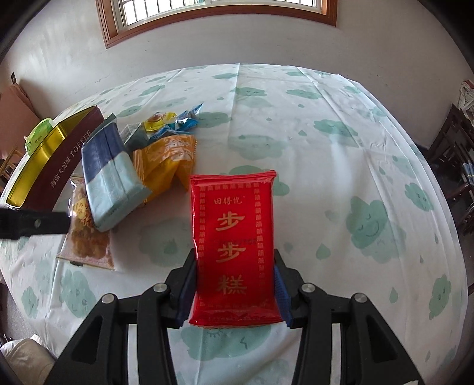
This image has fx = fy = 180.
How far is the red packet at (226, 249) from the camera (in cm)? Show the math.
Physical size ≈ 4.6 cm
Endpoints: (196, 250), (273, 248)
Apparent size = √((273 − 196)² + (250 − 248)²) = 77 px
Depth = focal length × physical size / apparent size = 180 × 4.6 / 77 = 10.8 cm
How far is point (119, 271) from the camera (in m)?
0.123
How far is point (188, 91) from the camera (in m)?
0.304
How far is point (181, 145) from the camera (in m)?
0.153
